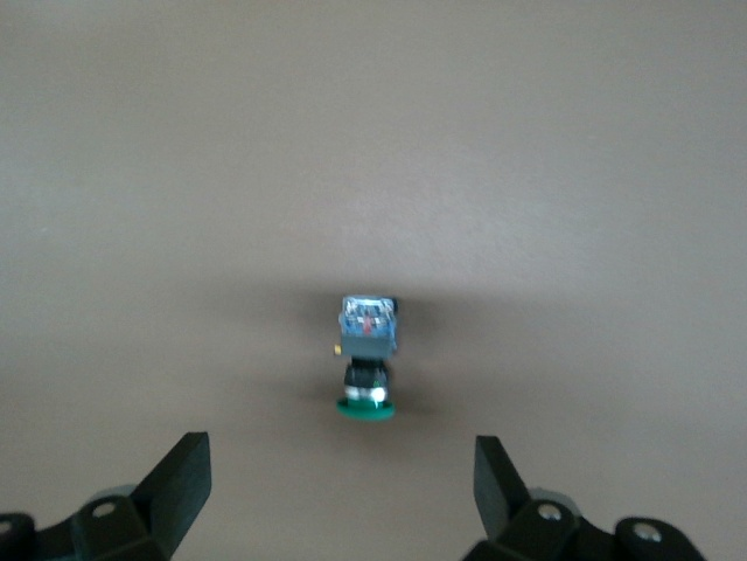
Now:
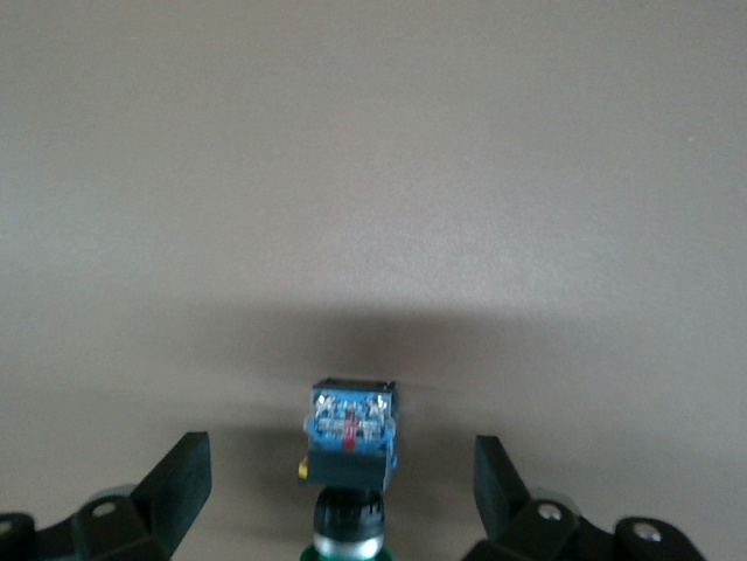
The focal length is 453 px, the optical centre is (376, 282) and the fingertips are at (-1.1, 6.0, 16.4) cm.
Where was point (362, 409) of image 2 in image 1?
[375, 310]
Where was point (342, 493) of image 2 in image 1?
[362, 361]
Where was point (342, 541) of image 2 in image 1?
[363, 387]
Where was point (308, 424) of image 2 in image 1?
[341, 319]
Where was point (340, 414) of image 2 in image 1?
[361, 313]
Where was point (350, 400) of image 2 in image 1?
[367, 304]
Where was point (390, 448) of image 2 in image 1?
[392, 334]
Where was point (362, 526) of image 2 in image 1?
[375, 379]
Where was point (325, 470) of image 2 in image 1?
[352, 347]
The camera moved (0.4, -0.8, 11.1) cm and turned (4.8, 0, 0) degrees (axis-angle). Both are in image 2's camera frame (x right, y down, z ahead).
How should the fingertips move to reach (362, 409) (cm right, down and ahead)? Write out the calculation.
Match in image 1: (375, 310)
Lens distortion: small
With the camera's turn undone = (375, 310) rotated by (-4.8, 0, 0) degrees = (375, 348)
Shift in y = 348 - 409 = -61 px
Pixels from centre = 348 - 282 = 66 px
Depth = (focal length * move down - pixels from centre * move ahead) / shift = (453 * (-0.8) - 66 * 11.1) / (-61) = (-362.4 - 732.6) / (-61) = -1095 / (-61) = 18.0 cm
Right of the camera = (x - centre x) * depth / focal length = (362 - 376) * 18.0 / 453 = -0.6 cm
Down from the camera = (y - centre y) * depth / focal length = (409 - 282) * 18.0 / 453 = 5.0 cm
From the fingertips = (right, down, depth) - fingertips = (-0.6, 5.0, 18.0) - (-1.1, 6.0, 16.4) = (0.5, -1.0, 1.6) cm
Between the fingers? no
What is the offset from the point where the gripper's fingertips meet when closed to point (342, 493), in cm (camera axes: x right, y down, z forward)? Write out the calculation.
Match in image 1: (362, 361)
Lens distortion: small
With the camera's turn undone = (362, 361) rotated by (-4.8, 0, 0) degrees = (362, 401)
Shift in y = 401 - 493 = -92 px
Pixels from centre = 401 - 282 = 119 px
Depth = (focal length * move down - pixels from centre * move ahead) / shift = (453 * (-0.8) - 119 * 11.1) / (-92) = (-362.4 - 1320.9) / (-92) = -1683.3 / (-92) = 18.3 cm
Right of the camera = (x - centre x) * depth / focal length = (342 - 376) * 18.3 / 453 = -1.4 cm
Down from the camera = (y - centre y) * depth / focal length = (493 - 282) * 18.3 / 453 = 8.5 cm
From the fingertips = (right, down, depth) - fingertips = (-1.4, 8.5, 18.3) - (-1.1, 6.0, 16.4) = (-0.3, 2.5, 1.9) cm
Between the fingers? no
